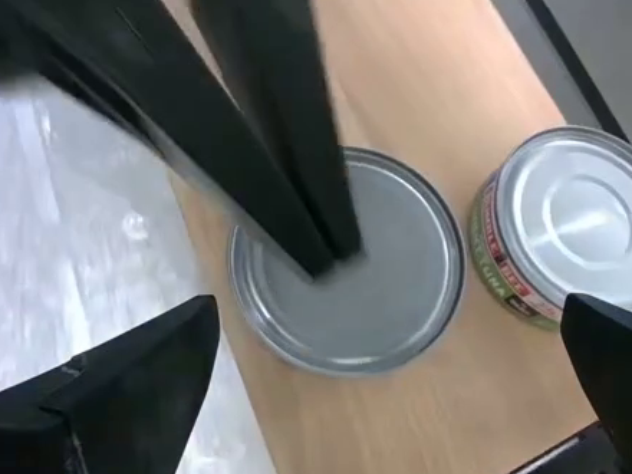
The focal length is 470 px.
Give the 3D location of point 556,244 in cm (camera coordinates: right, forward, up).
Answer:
(9.1, 16.9, -0.3)

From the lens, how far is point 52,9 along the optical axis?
0.212 ft

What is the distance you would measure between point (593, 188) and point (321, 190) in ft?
0.483

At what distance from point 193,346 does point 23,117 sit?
13.98 inches

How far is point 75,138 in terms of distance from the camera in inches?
14.53

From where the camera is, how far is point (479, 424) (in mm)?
182

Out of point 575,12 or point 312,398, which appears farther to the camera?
point 575,12

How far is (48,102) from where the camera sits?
0.377 m

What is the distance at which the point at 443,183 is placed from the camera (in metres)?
0.214

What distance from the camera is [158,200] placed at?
35.9 cm

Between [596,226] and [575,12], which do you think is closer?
[596,226]

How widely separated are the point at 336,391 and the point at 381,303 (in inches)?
1.86

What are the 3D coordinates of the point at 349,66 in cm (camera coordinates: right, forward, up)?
(1.7, 23.2, 8.4)

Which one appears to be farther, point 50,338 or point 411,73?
point 50,338

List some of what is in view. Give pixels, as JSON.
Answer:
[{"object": "flat-lidded grey tin", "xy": [349, 270]}]

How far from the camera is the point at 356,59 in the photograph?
0.234 metres

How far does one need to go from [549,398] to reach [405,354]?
0.084 metres

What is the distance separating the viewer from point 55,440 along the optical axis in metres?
0.059
